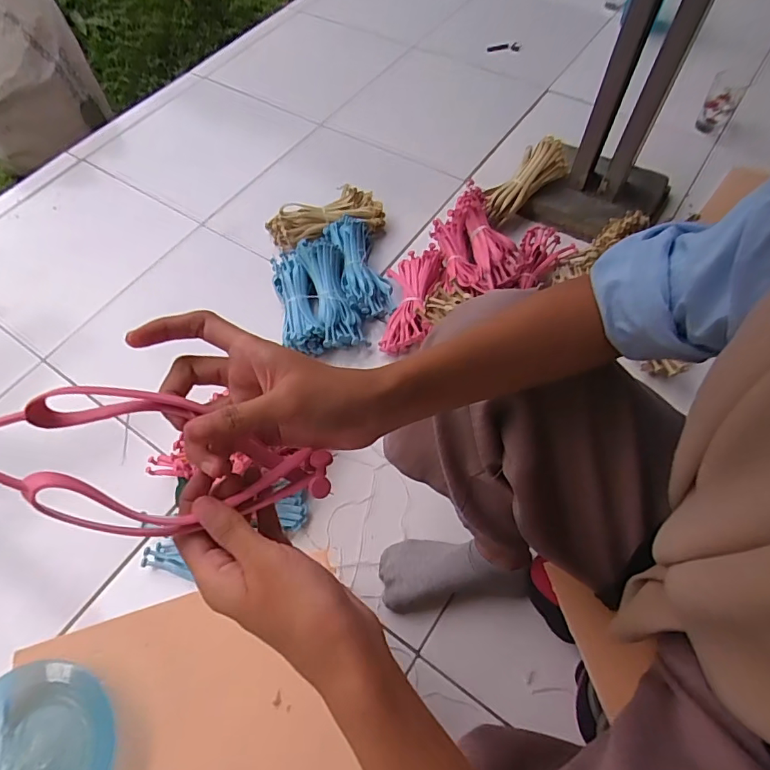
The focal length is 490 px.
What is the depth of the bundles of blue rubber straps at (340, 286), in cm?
87.0
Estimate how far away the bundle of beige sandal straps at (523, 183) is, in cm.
93.3
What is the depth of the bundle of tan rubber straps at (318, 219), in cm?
96.1
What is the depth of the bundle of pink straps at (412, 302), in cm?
84.8
